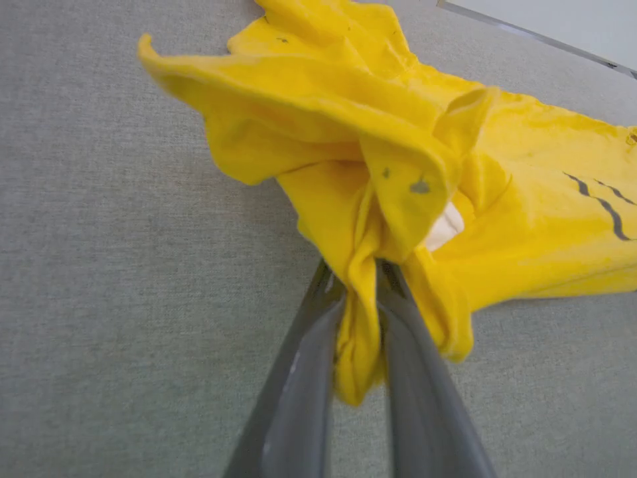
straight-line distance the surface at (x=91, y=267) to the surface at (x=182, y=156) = 6.9 centimetres
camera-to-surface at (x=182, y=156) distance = 17.6 centimetres
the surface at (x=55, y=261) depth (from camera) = 14.7 centimetres
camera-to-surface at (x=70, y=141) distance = 16.6 centimetres
